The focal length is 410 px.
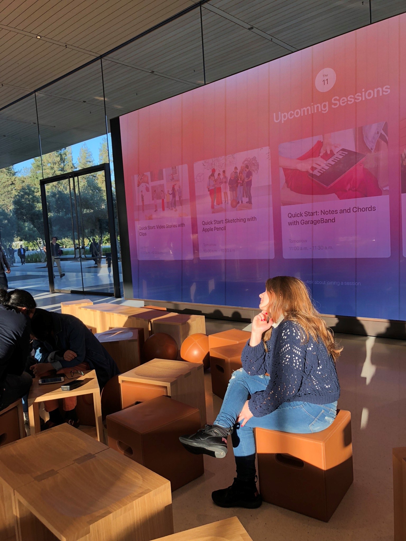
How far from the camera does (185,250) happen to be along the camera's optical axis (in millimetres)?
7641

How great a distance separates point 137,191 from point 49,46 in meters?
3.02

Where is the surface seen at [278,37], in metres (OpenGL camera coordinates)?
(1.38, 4.30, -7.53)

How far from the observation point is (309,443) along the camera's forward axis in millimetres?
2006

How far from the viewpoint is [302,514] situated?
7.00 ft

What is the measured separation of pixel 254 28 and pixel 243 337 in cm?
578

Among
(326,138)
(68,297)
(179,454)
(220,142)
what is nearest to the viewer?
(179,454)

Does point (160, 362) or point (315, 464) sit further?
point (160, 362)

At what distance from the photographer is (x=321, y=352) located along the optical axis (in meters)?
2.09

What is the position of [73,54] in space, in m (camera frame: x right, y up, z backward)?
(-2.52, 4.20, -7.96)

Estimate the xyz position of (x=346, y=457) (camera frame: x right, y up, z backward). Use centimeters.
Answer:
(78, -102, -222)

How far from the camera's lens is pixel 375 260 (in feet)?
17.4

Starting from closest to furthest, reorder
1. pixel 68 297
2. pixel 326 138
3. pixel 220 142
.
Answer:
1. pixel 326 138
2. pixel 220 142
3. pixel 68 297

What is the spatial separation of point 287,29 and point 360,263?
4.59 m

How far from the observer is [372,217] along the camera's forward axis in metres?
5.25

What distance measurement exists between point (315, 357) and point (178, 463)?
108 centimetres

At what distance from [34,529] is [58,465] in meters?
0.32

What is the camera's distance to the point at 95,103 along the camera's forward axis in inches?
387

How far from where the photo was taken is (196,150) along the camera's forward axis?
7.26 meters

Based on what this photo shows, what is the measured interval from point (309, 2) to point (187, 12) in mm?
1925

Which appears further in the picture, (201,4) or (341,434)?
(201,4)

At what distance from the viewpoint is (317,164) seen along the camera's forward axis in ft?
18.8

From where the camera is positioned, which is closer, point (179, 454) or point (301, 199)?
point (179, 454)
